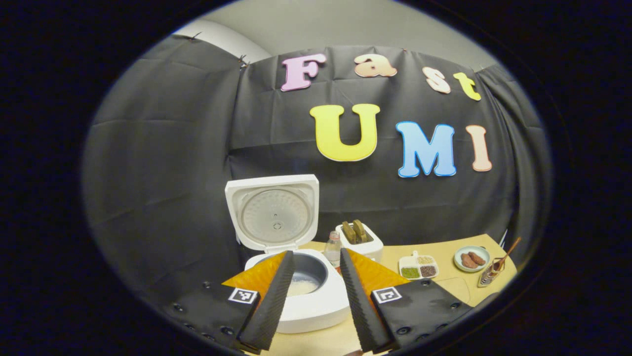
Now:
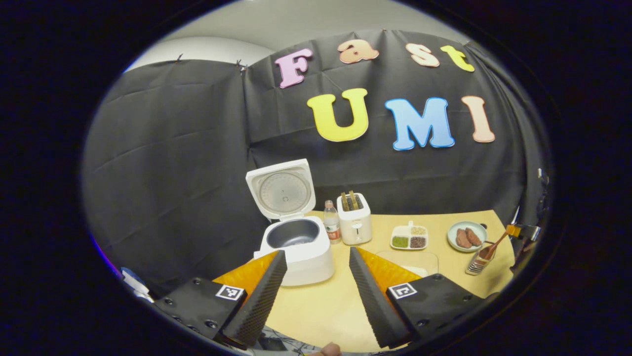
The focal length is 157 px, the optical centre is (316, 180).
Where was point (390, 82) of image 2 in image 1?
[403, 103]
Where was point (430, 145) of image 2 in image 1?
[434, 173]
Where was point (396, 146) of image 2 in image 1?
[401, 172]
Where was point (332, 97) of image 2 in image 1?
[340, 109]
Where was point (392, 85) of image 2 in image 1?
[405, 107]
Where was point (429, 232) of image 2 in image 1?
[436, 260]
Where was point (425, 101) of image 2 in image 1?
[434, 127]
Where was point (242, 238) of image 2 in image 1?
[208, 263]
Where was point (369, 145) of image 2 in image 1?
[373, 169]
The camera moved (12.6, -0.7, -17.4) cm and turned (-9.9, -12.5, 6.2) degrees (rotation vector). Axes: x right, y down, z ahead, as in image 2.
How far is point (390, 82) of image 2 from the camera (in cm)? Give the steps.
Match in image 1: (403, 103)
Lens distortion: too large to triangulate
Depth ≈ 61.2 cm
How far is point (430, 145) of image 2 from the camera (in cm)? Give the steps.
Match in image 1: (434, 173)
Lens distortion: too large to triangulate
Depth ≈ 65.1 cm
